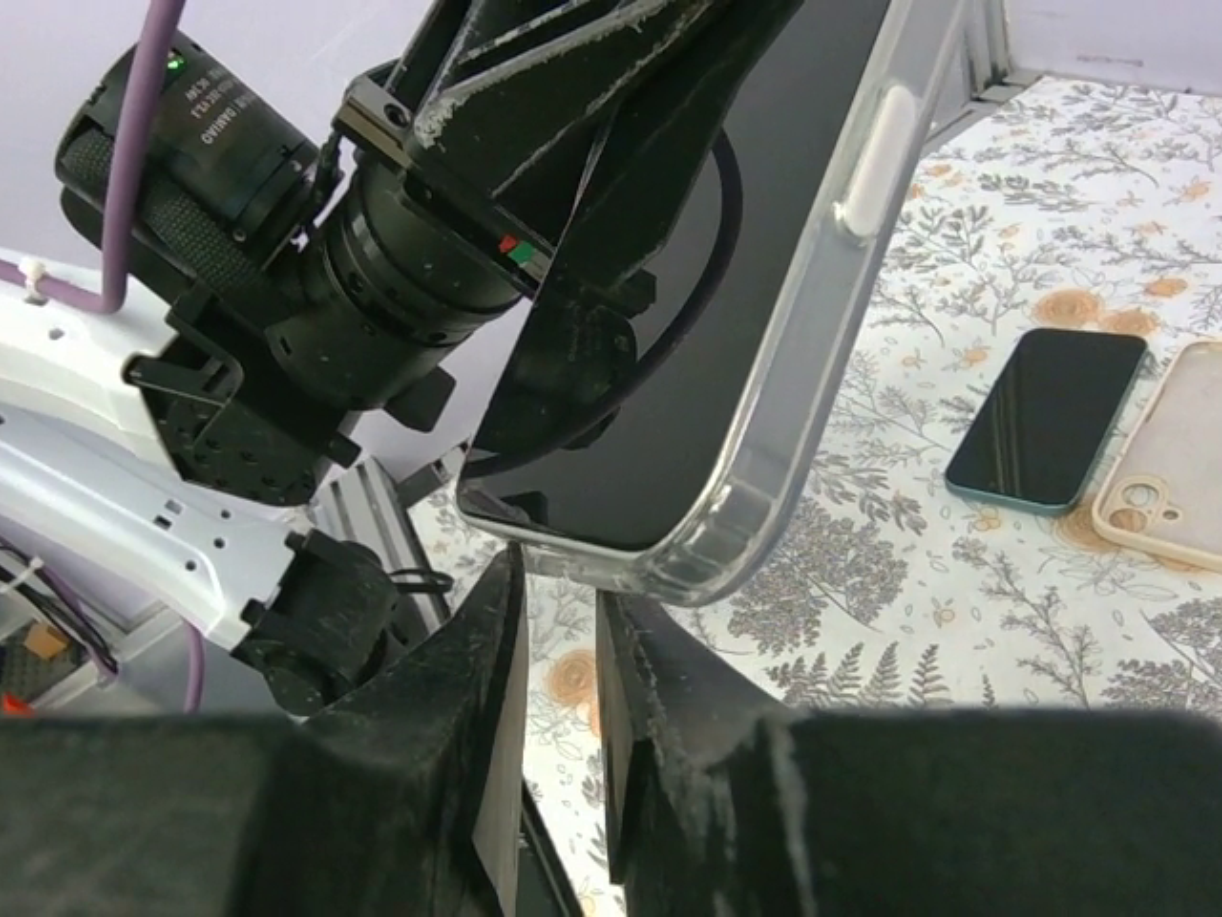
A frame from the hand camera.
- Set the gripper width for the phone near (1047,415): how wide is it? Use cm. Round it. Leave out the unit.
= 7
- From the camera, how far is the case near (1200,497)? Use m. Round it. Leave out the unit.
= 0.41
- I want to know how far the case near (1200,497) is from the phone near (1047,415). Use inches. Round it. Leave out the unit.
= 4
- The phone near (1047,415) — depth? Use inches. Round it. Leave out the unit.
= 19
